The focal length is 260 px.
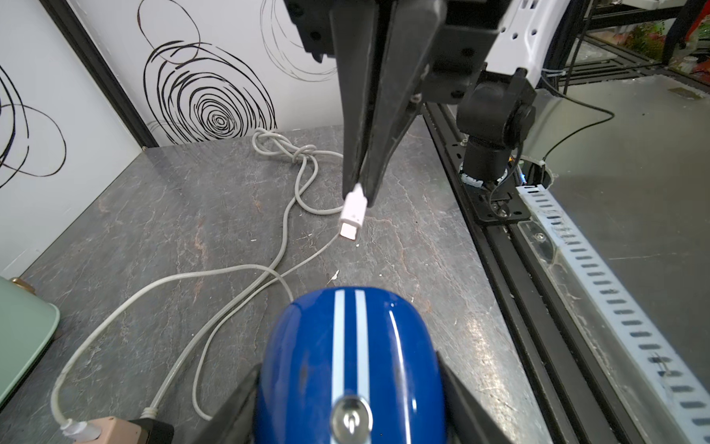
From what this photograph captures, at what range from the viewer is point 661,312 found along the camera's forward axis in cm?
27.3

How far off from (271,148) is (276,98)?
16.5cm

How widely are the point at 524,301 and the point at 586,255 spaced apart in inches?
4.11

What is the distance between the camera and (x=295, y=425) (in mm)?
64

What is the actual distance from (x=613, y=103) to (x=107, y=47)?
1.095 m

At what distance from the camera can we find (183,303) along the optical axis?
343mm

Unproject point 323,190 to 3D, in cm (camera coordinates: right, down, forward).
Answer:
(-5.8, -5.2, 47.0)

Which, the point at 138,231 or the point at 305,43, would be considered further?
the point at 138,231

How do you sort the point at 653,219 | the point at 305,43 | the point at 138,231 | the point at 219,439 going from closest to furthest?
the point at 219,439
the point at 305,43
the point at 653,219
the point at 138,231

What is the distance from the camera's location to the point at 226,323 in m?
0.318

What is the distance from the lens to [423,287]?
32.3 centimetres

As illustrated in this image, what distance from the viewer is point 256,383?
79mm

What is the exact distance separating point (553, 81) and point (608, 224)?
412 mm

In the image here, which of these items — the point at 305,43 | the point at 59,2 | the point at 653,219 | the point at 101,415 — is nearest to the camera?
the point at 305,43

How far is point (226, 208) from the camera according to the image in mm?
468

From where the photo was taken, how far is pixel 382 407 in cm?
6.7

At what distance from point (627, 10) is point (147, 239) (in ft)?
4.826

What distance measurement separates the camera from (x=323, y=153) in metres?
0.520

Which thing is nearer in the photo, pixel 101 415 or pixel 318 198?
pixel 101 415

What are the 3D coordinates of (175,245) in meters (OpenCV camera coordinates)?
(-0.292, 0.035, 0.421)

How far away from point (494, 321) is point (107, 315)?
0.485 metres

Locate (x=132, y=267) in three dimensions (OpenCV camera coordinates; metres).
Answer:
(-0.344, 0.065, 0.399)

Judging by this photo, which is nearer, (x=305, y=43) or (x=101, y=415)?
(x=305, y=43)
